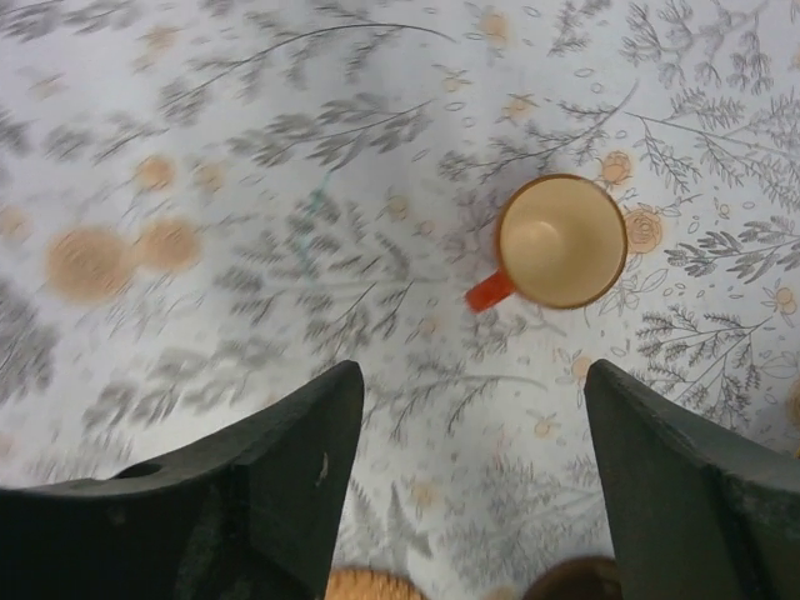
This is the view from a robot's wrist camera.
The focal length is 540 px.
In this picture, how far from the camera is the small orange mug in inches?
=> 10.3 inches.
how much left or right till im lined up with the small orange mug
Report lengths in inches.
=> For the small orange mug: 1.6 inches to the right.
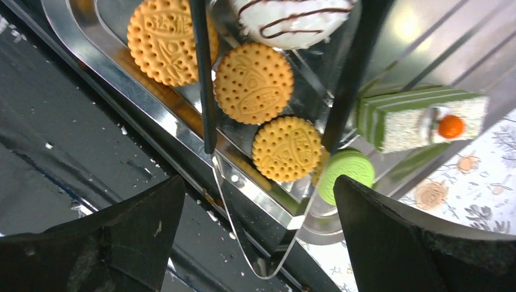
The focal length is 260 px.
In this picture, how far from the camera is the steel tray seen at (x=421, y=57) in inches?
=> 6.8 inches.
how much left or right till im lined up with the white pastry seen at (x=289, y=24)
Report lengths in inches.
=> For the white pastry seen at (x=289, y=24): 0.6 inches to the right.
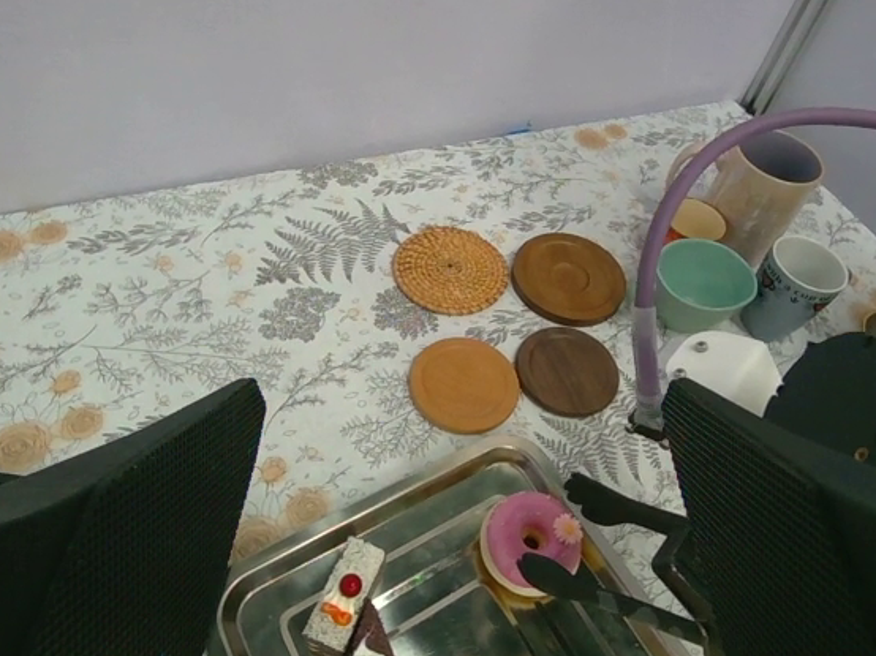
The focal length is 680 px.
In this picture, how far from the camera is the pink donut in inches?
=> 18.1 inches.
how much left or right till im lined up with the steel tray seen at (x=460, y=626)
Report lengths in inches.
=> For the steel tray: 0.3 inches to the left.
